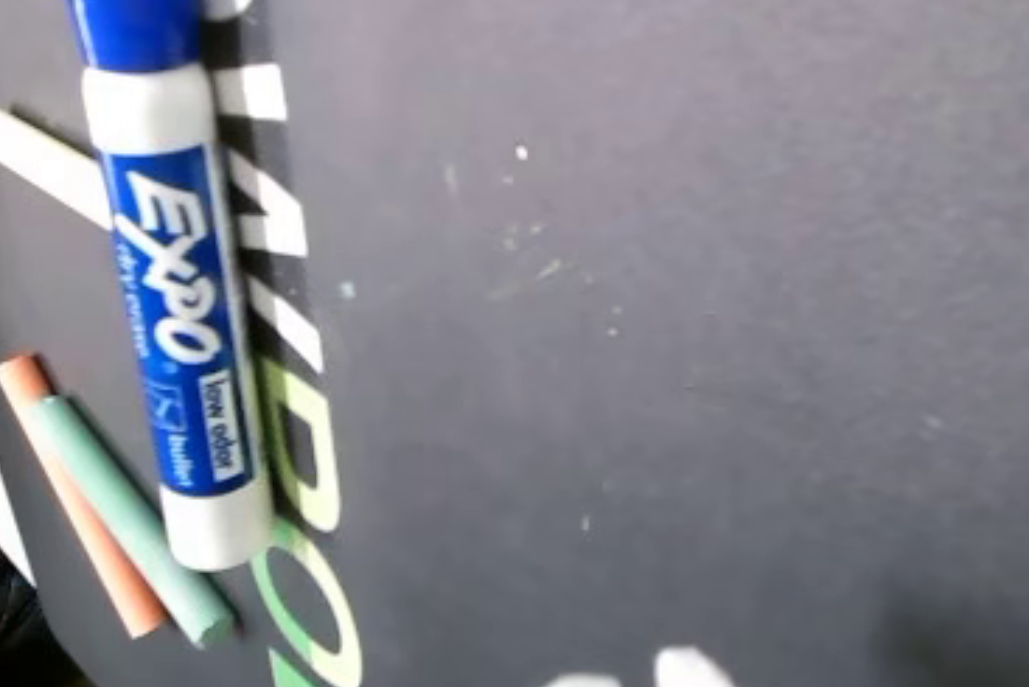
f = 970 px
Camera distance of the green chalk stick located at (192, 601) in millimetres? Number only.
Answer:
220
